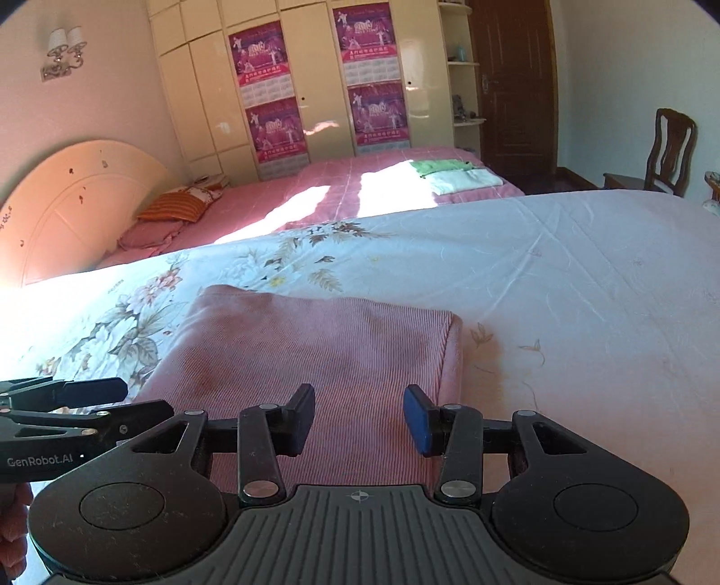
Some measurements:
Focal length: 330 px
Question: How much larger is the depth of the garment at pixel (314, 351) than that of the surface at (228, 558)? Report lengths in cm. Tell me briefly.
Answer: 20.3 cm.

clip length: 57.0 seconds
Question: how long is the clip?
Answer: the clip is 57.0 seconds long.

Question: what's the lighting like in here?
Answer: daylight, with bright sun patches on the bed

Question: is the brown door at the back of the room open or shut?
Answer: it looks shut

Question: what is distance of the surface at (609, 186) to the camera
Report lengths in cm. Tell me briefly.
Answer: About 154.8 cm.

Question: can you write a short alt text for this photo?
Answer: a black gripper held over a pink ribbed cloth on a floral-patterned sheet in a bedroom.

